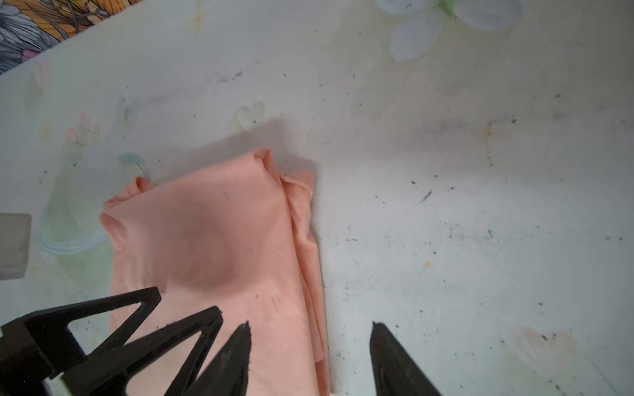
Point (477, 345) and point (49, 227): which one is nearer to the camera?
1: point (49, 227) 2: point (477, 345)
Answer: 2
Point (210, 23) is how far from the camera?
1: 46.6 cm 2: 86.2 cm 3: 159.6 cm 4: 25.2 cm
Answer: 4
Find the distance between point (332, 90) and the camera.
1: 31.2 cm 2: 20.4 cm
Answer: 2
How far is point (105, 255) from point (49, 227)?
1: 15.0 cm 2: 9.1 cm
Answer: 1
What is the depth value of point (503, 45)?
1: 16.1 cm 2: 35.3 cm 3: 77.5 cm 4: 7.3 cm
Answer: 1
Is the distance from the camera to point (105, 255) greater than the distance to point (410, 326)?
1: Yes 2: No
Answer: 1
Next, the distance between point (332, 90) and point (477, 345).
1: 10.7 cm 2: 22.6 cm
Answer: 2
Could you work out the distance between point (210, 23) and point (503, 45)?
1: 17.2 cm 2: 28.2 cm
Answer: 2
